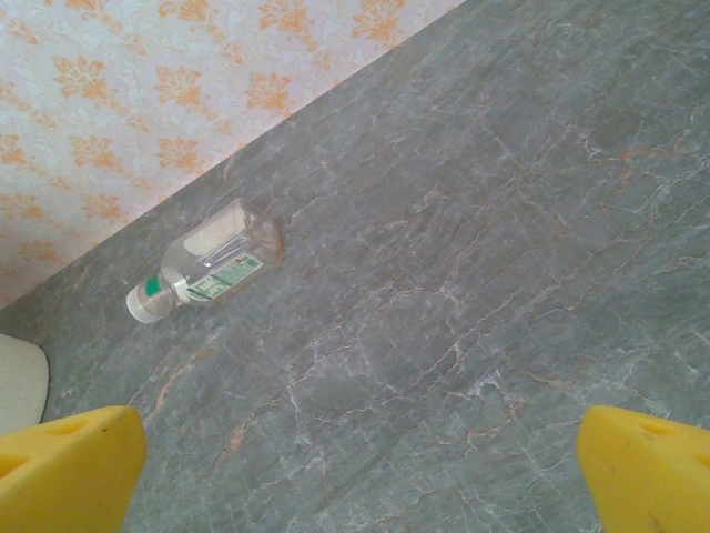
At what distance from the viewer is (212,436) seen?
14.36 inches

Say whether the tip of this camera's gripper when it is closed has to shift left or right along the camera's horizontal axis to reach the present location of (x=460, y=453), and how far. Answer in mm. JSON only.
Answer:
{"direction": "right", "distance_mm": 62}

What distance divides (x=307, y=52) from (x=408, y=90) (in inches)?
4.85

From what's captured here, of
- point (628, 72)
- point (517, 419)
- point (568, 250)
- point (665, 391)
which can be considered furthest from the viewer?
point (628, 72)

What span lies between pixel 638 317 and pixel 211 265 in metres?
0.327

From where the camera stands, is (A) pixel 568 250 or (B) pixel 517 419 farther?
(A) pixel 568 250

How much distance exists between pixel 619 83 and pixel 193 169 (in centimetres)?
47.2

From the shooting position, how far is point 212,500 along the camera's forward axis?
338 mm

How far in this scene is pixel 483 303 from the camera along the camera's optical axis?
0.976 feet

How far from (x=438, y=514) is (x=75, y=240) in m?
0.611

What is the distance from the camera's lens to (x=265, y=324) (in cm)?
38.9

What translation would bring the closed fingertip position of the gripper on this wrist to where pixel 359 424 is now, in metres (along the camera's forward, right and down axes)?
(0.211, 0.000, 0.078)

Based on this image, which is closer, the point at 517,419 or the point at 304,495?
the point at 517,419

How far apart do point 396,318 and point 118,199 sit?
0.447m

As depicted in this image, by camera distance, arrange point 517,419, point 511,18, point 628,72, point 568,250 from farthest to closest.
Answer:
1. point 511,18
2. point 628,72
3. point 568,250
4. point 517,419

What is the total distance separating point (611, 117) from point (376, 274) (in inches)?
8.16

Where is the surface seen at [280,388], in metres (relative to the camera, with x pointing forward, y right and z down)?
(0.352, -0.064, 0.102)

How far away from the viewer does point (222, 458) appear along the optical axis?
1.150ft

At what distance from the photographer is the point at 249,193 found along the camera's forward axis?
1.599 ft

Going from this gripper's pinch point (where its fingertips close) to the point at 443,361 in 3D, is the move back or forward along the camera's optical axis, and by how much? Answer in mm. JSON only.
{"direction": "forward", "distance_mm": 201}

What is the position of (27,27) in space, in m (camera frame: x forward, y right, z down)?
(0.397, -0.306, -0.217)

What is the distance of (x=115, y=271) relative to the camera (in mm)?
561

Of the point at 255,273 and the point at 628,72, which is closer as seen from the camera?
the point at 628,72

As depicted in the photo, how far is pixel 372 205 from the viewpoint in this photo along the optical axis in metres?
0.387

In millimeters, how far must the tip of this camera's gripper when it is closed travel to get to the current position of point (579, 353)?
208

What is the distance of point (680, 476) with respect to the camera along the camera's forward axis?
6.6 centimetres

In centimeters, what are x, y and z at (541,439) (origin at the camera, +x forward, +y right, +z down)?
(24.6, 10.4, 10.1)
